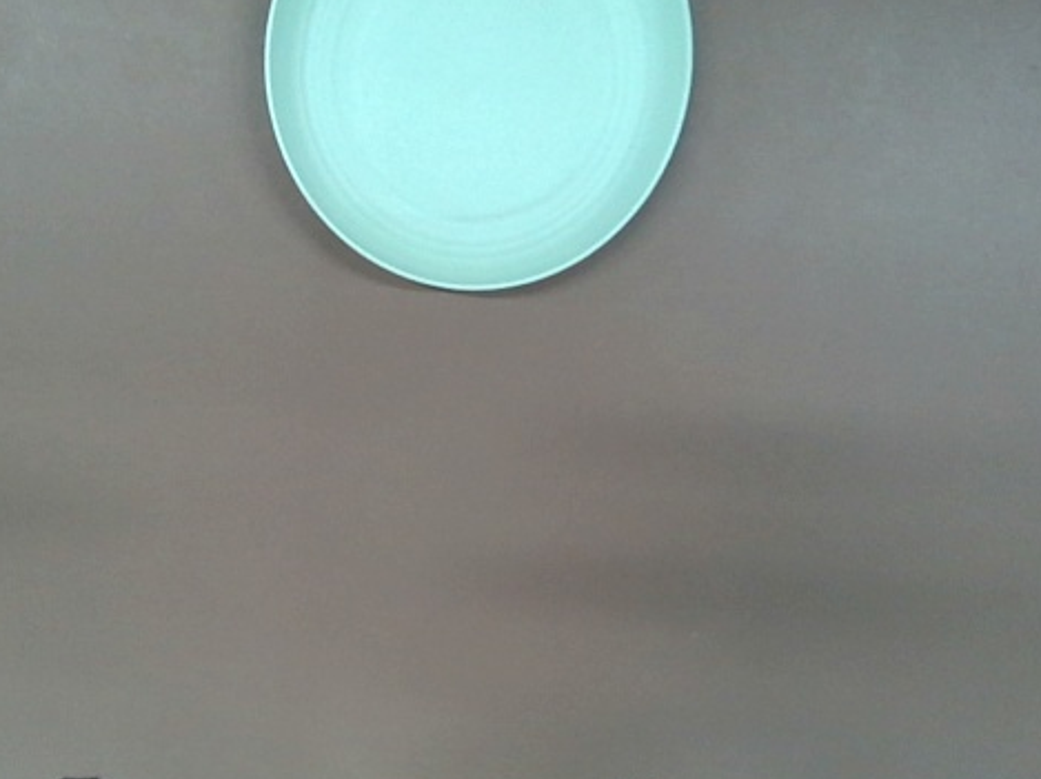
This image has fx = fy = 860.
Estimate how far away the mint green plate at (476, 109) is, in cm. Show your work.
Physical size ≈ 22.1 cm
Edge pixels: (274, 123), (680, 123)
Size in the image = 680 - 274 = 406 px
Distance from the camera = focal length · physical size / size in the image = 860 · 22.1 / 406 = 46.8 cm
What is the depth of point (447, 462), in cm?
54.0
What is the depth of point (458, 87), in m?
0.47
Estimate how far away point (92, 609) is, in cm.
57.3
